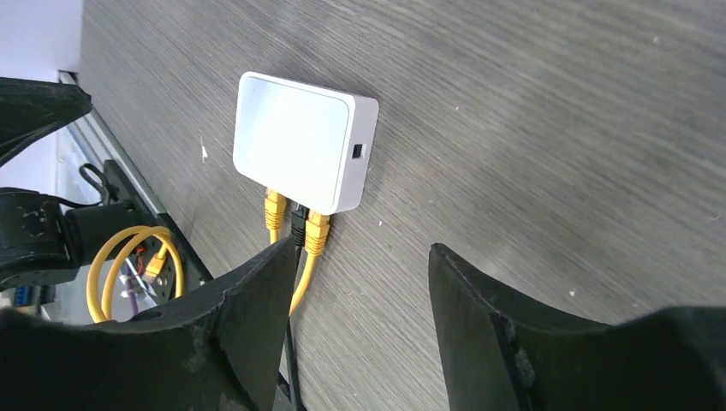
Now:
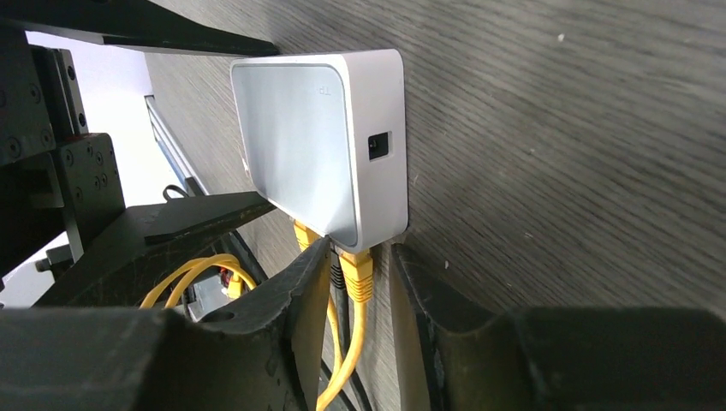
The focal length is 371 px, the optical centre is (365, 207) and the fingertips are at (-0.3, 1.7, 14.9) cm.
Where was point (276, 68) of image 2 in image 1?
[292, 89]
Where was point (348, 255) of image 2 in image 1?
[315, 218]
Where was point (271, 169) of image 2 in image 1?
[261, 152]
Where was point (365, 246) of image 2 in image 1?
[334, 212]
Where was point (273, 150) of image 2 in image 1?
[269, 138]
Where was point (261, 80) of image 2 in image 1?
[273, 93]
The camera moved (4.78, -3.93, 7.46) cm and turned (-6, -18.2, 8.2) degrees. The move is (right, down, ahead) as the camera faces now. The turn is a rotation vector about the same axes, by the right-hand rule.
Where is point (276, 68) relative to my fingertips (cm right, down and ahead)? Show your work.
Same point in image 1: (292, 89)
Lens distortion: small
With the camera's turn undone = (292, 89) rotated by (6, 18.2, -8.2) degrees = (391, 51)
Shift in x = 391 − 276 = 115 px
Pixels from centre = 391 − 365 = 26 px
Depth = (focal length × move right − pixels from centre × move ahead) ÷ shift = (371 × 4.78 − 26 × 7.46) ÷ 115 = (1773.38 − 193.96) ÷ 115 = 1579.42 ÷ 115 = 13.7 cm
Right of the camera = (x − centre x) × depth ÷ focal length = (276 − 365) × 13.7 ÷ 371 = -3.3 cm
Down from the camera = (y − centre y) × depth ÷ focal length = (68 − 207) × 13.7 ÷ 371 = -5.1 cm
From the fingertips = (right, down, depth) − fingertips = (-3.3, -5.1, 13.7) − (-0.3, 1.7, 14.9) = (-3.0, -6.8, -1.2) cm
Between the fingers? no
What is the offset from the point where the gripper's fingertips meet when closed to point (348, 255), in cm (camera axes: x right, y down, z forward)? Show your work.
Same point in image 1: (315, 218)
Lens distortion: small
With the camera's turn undone = (315, 218) rotated by (6, 18.2, -8.2) degrees = (433, 177)
Shift in x = 433 − 348 = 85 px
Pixels from centre = 433 − 365 = 68 px
Depth = (focal length × move right − pixels from centre × move ahead) ÷ shift = (371 × 4.78 − 68 × 7.46) ÷ 85 = (1773.38 − 507.28) ÷ 85 = 1266.1 ÷ 85 = 14.9 cm
Right of the camera = (x − centre x) × depth ÷ focal length = (348 − 365) × 14.9 ÷ 371 = -0.7 cm
Down from the camera = (y − centre y) × depth ÷ focal length = (255 − 207) × 14.9 ÷ 371 = 1.9 cm
From the fingertips = (right, down, depth) − fingertips = (-0.7, 1.9, 14.9) − (-0.3, 1.7, 14.9) = (-0.4, 0.2, 0.0) cm
Between the fingers? yes
